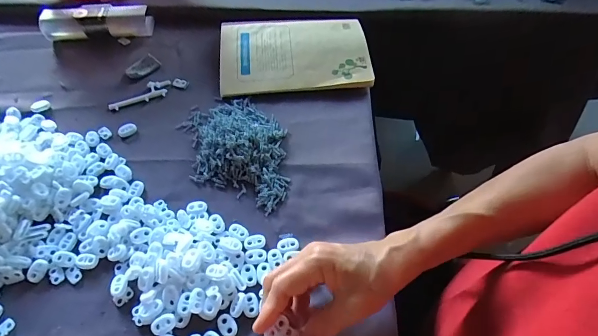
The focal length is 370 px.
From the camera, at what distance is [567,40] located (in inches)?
22.22

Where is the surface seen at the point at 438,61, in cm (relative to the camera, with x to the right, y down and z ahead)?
(21.4, -16.4, 57.0)

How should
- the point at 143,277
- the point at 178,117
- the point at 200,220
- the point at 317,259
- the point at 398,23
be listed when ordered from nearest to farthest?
the point at 317,259 < the point at 143,277 < the point at 200,220 < the point at 178,117 < the point at 398,23

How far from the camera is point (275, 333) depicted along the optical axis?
0.971 ft

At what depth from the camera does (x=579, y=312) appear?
0.774 feet

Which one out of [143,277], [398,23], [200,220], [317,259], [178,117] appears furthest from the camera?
[398,23]

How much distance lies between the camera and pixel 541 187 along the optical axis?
329mm

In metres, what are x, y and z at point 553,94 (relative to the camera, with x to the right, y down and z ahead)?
(0.457, -0.132, 0.664)

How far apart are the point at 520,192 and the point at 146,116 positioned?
44.0 centimetres

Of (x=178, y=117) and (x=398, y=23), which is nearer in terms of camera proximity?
(x=178, y=117)

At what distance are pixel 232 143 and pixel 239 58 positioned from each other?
160 mm

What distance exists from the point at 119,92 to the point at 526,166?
0.51m

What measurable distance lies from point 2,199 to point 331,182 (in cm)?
35.1

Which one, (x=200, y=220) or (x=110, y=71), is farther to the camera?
(x=110, y=71)

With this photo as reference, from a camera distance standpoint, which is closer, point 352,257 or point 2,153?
point 352,257

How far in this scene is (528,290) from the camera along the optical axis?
0.28 m

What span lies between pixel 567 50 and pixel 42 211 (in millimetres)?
748

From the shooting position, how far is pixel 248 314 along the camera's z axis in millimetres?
350

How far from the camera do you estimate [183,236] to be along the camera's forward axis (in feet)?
1.27

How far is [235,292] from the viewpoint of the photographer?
0.36 metres

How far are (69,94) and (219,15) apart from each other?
24.6 centimetres

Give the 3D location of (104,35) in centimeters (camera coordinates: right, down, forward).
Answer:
(-29.9, -20.4, 56.9)

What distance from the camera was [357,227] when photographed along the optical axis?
400mm
